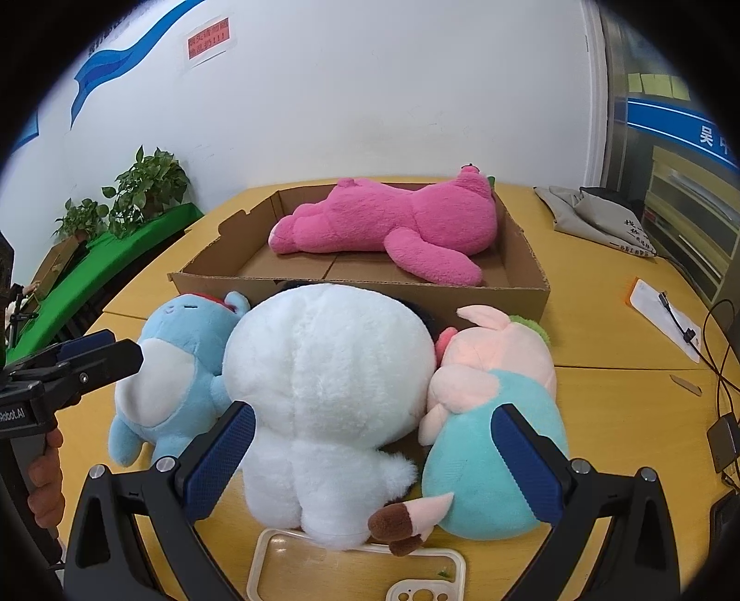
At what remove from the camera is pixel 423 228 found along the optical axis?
14.67 inches

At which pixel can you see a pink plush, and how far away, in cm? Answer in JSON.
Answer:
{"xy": [407, 226], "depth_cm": 37.8}

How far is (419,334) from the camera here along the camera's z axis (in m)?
0.189

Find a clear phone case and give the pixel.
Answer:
(356, 573)

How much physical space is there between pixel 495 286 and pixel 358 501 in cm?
32.0

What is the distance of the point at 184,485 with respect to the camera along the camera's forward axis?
56mm

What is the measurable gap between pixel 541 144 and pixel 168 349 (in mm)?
1067

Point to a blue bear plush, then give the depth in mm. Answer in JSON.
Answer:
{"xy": [175, 370], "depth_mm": 195}

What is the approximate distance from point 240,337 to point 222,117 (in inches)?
44.79

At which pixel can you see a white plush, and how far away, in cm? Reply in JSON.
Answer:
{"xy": [323, 383], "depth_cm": 15.2}

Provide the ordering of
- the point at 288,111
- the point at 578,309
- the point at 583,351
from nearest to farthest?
the point at 583,351
the point at 578,309
the point at 288,111

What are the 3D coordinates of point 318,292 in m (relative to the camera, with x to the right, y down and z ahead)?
(-0.034, -0.017, 0.182)

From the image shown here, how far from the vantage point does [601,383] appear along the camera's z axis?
9.23 inches

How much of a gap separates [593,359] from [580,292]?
0.143 meters

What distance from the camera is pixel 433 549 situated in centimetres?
15.1

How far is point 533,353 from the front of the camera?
0.174 meters

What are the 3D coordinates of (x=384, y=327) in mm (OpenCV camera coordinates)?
(8, 5, 174)

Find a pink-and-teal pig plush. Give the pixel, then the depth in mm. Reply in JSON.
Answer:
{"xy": [469, 455], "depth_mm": 125}

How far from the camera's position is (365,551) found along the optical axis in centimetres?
15.5

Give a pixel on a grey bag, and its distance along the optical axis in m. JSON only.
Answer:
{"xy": [601, 217], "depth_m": 0.482}

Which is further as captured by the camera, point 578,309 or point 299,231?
point 299,231

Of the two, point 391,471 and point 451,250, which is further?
point 451,250

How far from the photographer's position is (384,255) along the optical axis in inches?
17.11
